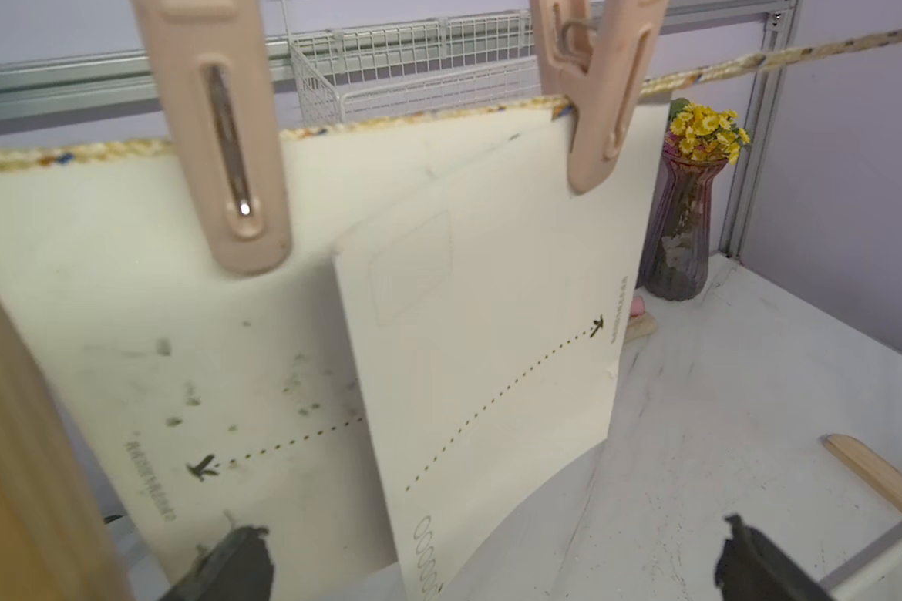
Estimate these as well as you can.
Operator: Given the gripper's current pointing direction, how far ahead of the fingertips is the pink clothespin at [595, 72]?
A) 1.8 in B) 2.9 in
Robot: A)
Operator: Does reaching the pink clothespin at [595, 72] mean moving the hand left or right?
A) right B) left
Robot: A)
